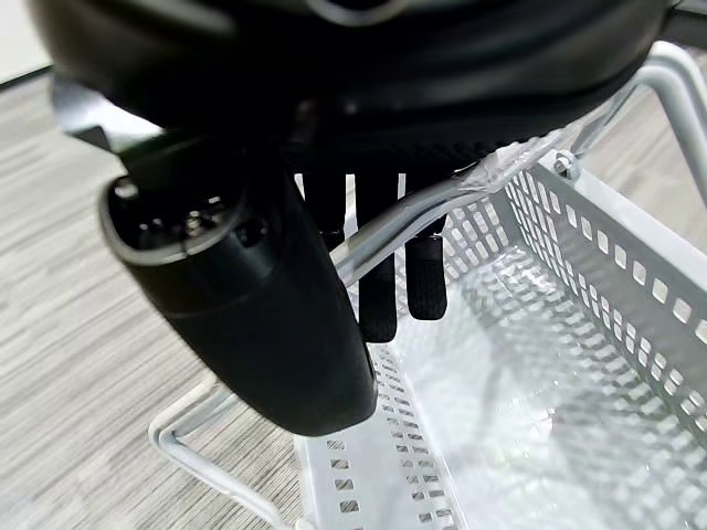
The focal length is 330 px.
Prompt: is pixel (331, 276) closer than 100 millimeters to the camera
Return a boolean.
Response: true

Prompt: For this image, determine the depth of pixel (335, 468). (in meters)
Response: 0.238 meters

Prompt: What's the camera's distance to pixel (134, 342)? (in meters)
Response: 0.735 meters

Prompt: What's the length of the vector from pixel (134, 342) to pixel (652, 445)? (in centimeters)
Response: 85.7 centimeters

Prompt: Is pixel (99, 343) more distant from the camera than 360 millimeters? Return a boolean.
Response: true

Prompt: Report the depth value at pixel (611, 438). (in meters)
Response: 0.270 meters

